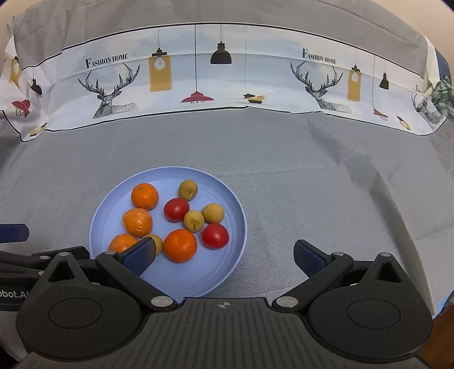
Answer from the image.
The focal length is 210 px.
In the image, to move the brownish-yellow round fruit at (x=193, y=222) to the blue plate at (x=193, y=278), is the direction down or up? Down.
In terms of width, is the small red fruit at (x=215, y=235) smaller than 20 millimeters? (Y/N) N.
As the camera sees it, how much left or right, up or down, and forward or back does the brownish-yellow round fruit at (x=193, y=222) need to travel to get to the orange at (x=180, y=243)? Left 10 millimeters, then down 19 millimeters, then back 31 millimeters.
where is the orange at (x=180, y=243) relative to the small red fruit at (x=215, y=235) in camera left/right, up/down, forward/back terms? Left 37 millimeters, then down 7 millimeters, then back 17 millimeters.
